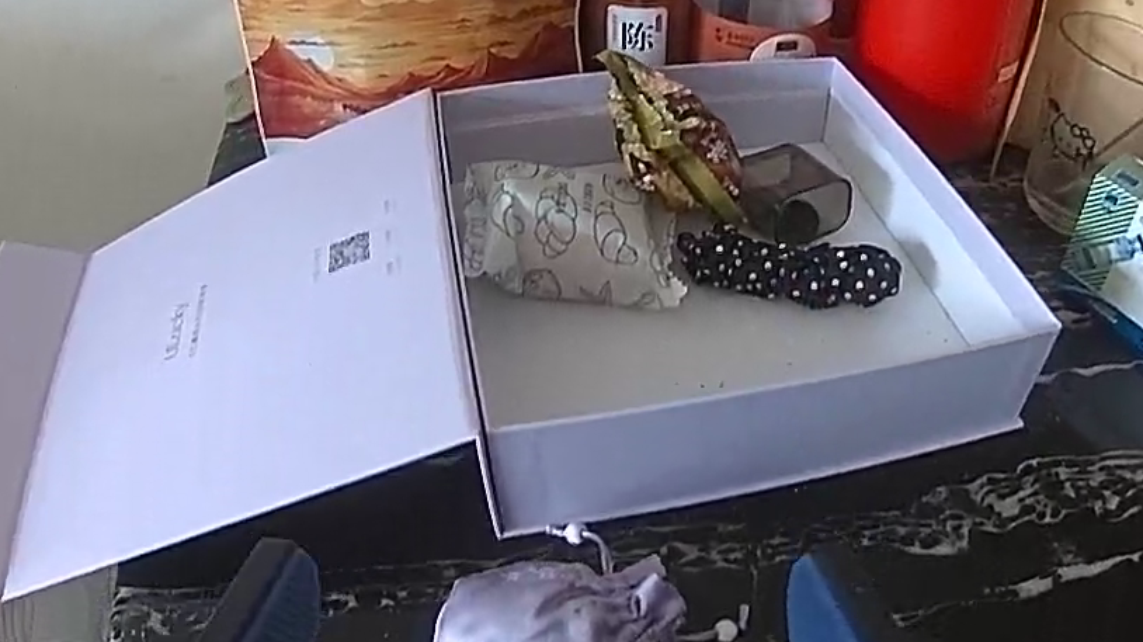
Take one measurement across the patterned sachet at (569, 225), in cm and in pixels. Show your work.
Actual size ≈ 6.1 cm
Opposite edges: (569, 167), (569, 302)
Apparent size = 302 - 167 = 135 px
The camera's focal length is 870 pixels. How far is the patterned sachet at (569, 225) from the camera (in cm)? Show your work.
Distance from the camera = focal length * actual size / apparent size = 870 * 6.1 / 135 = 39.3 cm
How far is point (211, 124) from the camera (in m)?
0.662
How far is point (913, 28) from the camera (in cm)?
43.2
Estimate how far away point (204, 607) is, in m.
0.286
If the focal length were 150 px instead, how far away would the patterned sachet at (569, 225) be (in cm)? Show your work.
Distance from the camera = focal length * actual size / apparent size = 150 * 6.1 / 135 = 6.8 cm
